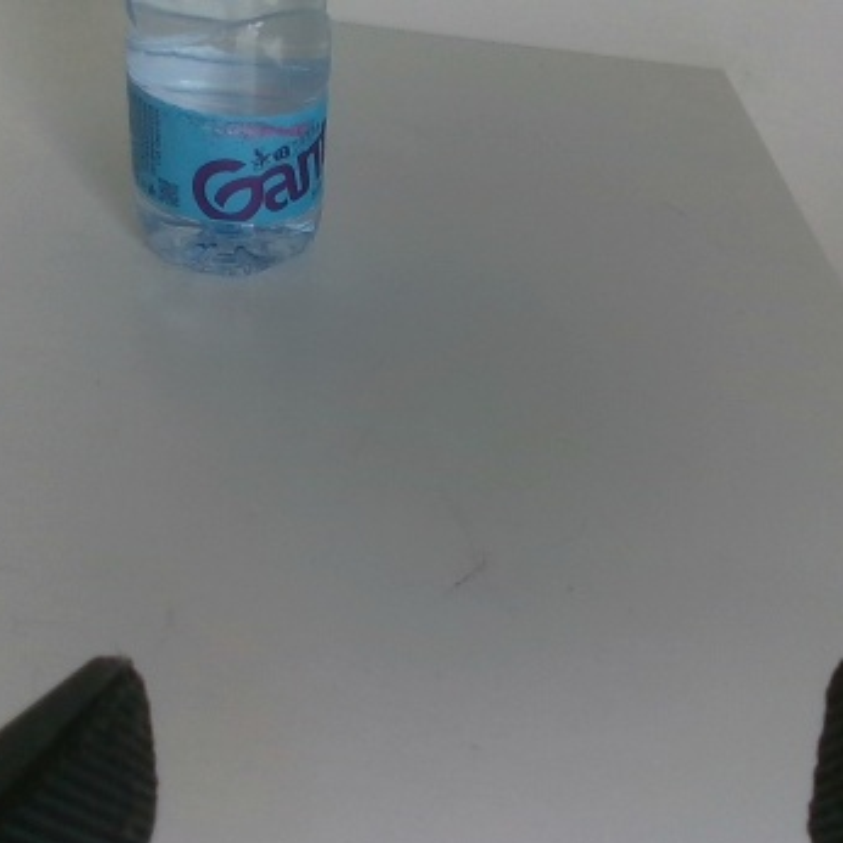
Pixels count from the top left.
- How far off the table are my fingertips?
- About 11.1 centimeters.
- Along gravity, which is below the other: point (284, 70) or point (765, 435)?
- Point (765, 435).
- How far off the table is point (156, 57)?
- About 7.7 centimeters.
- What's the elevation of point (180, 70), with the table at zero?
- About 7.5 centimeters.
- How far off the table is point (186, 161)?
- About 4.9 centimeters.
